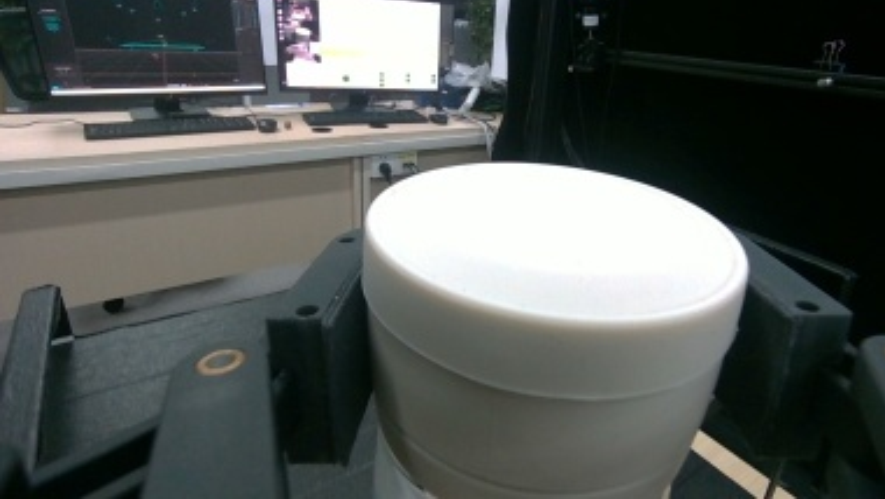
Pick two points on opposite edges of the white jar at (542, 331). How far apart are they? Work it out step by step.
Real size ≈ 5.1 cm
Opposite edges: (371, 331), (734, 331)
Size in the image = 734 - 371 = 363 px
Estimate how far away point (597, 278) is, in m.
0.07
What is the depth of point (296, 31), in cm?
162.3
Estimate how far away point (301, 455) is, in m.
0.08
